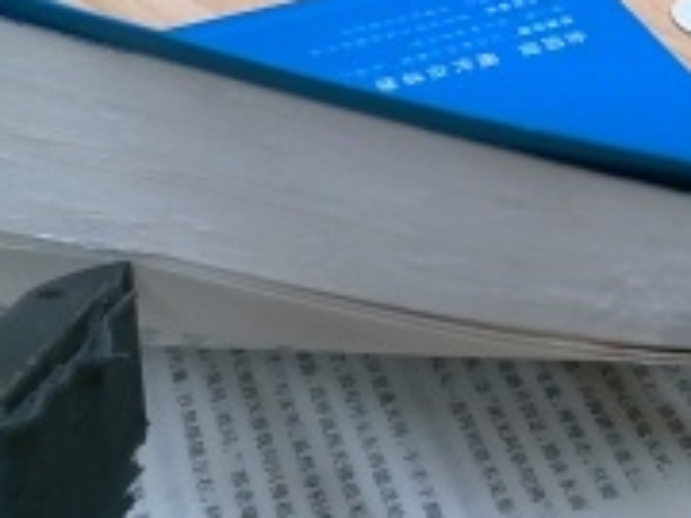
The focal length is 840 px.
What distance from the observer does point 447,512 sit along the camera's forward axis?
17.4cm

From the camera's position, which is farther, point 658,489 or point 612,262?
point 658,489

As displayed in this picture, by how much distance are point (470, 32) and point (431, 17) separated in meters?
0.012

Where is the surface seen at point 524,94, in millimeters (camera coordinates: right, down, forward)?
(43, -39, 197)

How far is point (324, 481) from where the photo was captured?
0.179m

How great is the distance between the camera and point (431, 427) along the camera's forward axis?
185 mm

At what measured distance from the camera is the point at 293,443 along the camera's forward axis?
0.604 ft

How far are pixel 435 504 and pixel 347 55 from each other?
4.33 inches

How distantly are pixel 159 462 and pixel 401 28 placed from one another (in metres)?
0.122

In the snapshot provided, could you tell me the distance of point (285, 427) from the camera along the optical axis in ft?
0.611

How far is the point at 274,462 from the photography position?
182 mm

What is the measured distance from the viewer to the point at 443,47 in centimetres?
20.9

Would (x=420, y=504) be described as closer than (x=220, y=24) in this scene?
Yes

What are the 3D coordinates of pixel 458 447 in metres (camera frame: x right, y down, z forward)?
(0.025, 0.041, 0.182)

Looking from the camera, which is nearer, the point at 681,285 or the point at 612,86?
the point at 681,285

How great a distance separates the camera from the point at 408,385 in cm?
19.1

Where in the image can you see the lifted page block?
(197,178)
